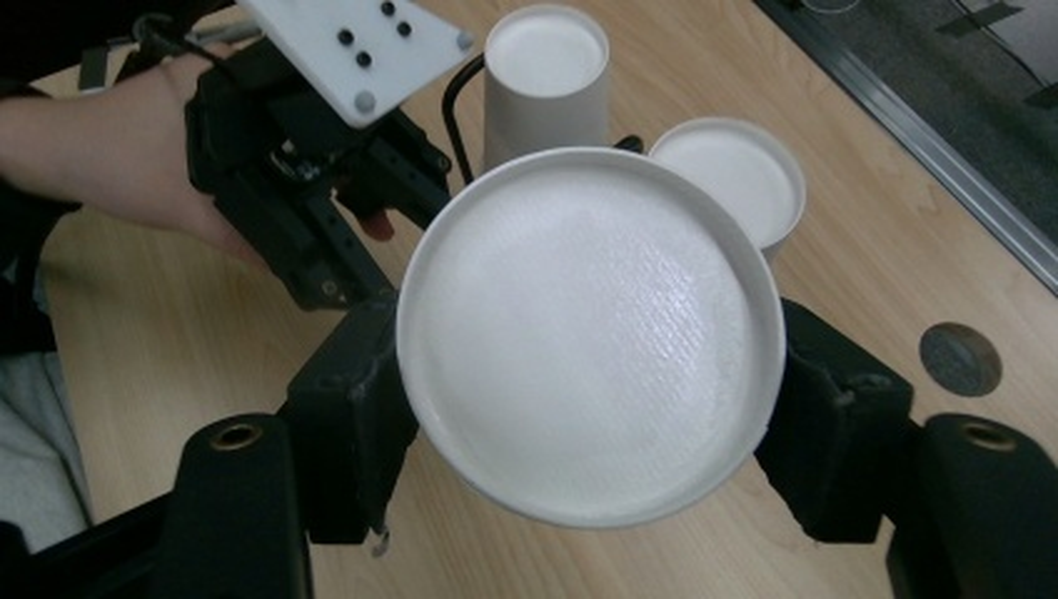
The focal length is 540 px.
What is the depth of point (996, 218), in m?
1.080
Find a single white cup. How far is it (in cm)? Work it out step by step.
Position in the image: (592, 330)
Opposite edges: (451, 202), (726, 477)
Size in pixels = sqrt((726 - 451)^2 + (477 - 202)^2) = 389 px
Real size ≈ 5.5 cm
Depth = focal length * real size / size in pixels = 540 * 5.5 / 389 = 7.6 cm
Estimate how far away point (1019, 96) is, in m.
1.231
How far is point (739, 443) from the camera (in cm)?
7.4
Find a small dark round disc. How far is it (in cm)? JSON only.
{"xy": [959, 358], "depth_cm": 34.9}
